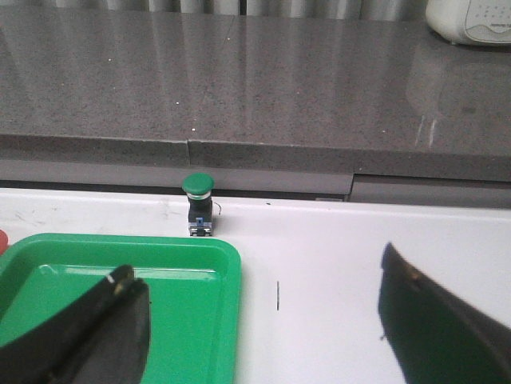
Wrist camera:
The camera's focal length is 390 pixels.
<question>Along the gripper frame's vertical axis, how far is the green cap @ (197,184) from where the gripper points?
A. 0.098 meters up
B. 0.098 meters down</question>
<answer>B</answer>
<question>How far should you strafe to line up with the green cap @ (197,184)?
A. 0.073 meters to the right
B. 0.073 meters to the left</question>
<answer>B</answer>
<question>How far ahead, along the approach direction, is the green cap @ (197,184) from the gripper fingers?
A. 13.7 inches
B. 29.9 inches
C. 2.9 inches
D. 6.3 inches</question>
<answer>A</answer>
